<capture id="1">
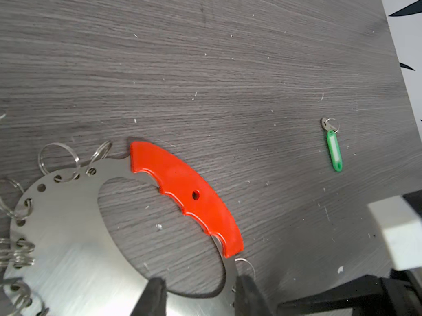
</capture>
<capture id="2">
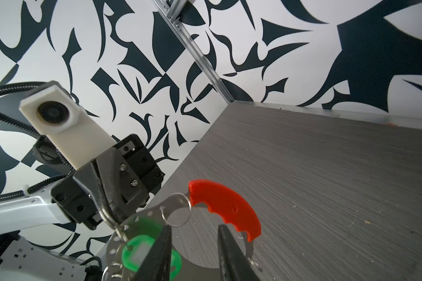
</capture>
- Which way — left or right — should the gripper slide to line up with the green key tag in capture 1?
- right
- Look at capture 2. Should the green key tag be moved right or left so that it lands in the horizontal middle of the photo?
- right
